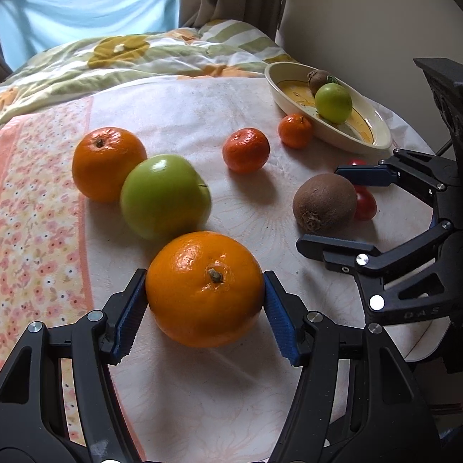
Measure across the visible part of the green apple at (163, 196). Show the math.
Physical size: about 5.1 cm
Edges: (121, 211), (204, 182)
Size in pixels = sqrt((204 - 121)^2 + (211 - 182)^2) = 88 px
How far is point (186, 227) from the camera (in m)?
0.124
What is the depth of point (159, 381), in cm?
10.3
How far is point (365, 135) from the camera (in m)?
0.236
